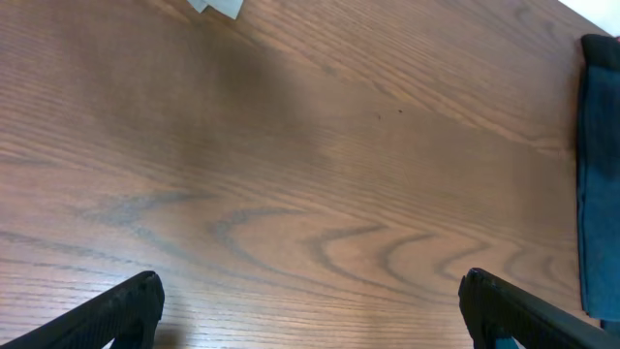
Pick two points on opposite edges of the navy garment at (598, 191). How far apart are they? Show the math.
Real size ≈ 56.7 cm
Edges: (598, 36), (598, 318)
Apparent size = 318 − 36 = 282 px
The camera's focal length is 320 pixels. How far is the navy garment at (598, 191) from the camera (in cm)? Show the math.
Distance = focal length × real size / apparent size = 320 × 56.7 / 282 = 64.3 cm
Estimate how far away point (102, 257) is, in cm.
28.5
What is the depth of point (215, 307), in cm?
31.7
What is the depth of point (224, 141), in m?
0.34
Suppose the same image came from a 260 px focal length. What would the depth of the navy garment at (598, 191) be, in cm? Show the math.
Distance = focal length × real size / apparent size = 260 × 56.7 / 282 = 52.3 cm
